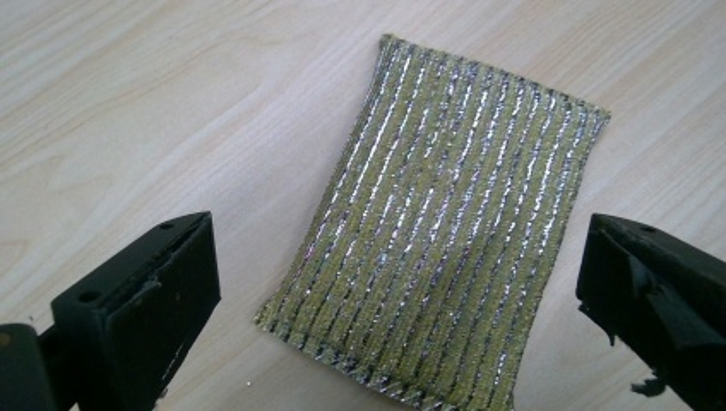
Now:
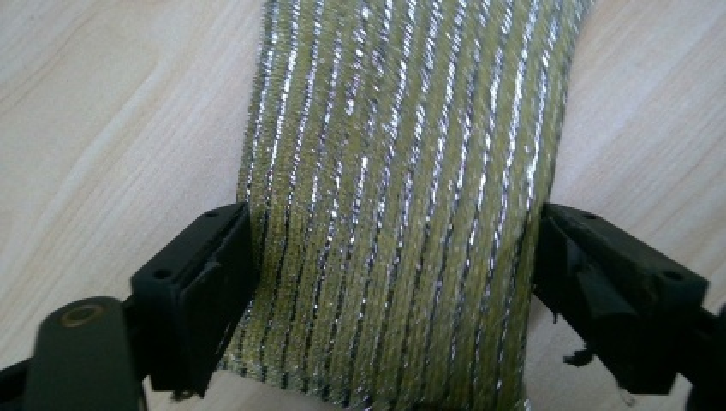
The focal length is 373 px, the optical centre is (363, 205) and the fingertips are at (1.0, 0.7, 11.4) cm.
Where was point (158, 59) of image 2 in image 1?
[260, 82]
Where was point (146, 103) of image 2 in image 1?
[243, 112]
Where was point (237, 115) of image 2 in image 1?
[314, 133]
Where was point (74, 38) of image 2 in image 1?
[199, 57]
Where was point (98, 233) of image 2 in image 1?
[179, 206]
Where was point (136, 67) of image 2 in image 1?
[241, 85]
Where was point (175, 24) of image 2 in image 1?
[279, 61]
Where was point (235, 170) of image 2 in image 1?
[309, 174]
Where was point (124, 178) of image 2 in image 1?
[212, 166]
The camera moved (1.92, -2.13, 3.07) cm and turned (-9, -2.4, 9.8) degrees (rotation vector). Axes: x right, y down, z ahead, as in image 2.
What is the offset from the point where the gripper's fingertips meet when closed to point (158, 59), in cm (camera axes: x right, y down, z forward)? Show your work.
Same point in image 1: (260, 82)
Lens distortion: small
With the camera's turn undone = (260, 82) rotated by (9, 2.4, -9.8) degrees = (245, 35)
Shift in x = 245 - 158 = 87 px
Pixels from centre = 245 - 363 = -118 px
Depth = (focal length * move right - pixels from centre * move ahead) / shift = (373 * 1.92 - (-118) * 3.07) / 87 = (716.16 - (-362.26)) / 87 = 1078.42 / 87 = 12.4 cm
Right of the camera = (x - centre x) * depth / focal length = (158 - 363) * 12.4 / 373 = -6.8 cm
Down from the camera = (y - centre y) * depth / focal length = (59 - 205) * 12.4 / 373 = -4.9 cm
From the fingertips = (right, down, depth) - fingertips = (-6.8, -4.9, 12.4) - (1.0, 0.7, 11.4) = (-7.8, -5.6, 1.0) cm
Between the fingers? no
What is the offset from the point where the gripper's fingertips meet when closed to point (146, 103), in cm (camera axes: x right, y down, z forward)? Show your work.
Same point in image 1: (243, 112)
Lens distortion: small
With the camera's turn undone = (243, 112) rotated by (9, 2.4, -9.8) degrees = (235, 71)
Shift in x = 235 - 146 = 89 px
Pixels from centre = 235 - 363 = -128 px
Depth = (focal length * move right - pixels from centre * move ahead) / shift = (373 * 1.92 - (-128) * 3.07) / 89 = (716.16 - (-392.96)) / 89 = 1109.12 / 89 = 12.5 cm
Right of the camera = (x - centre x) * depth / focal length = (146 - 363) * 12.5 / 373 = -7.3 cm
Down from the camera = (y - centre y) * depth / focal length = (103 - 205) * 12.5 / 373 = -3.4 cm
From the fingertips = (right, down, depth) - fingertips = (-7.3, -3.4, 12.5) - (1.0, 0.7, 11.4) = (-8.3, -4.1, 1.1) cm
Between the fingers? no
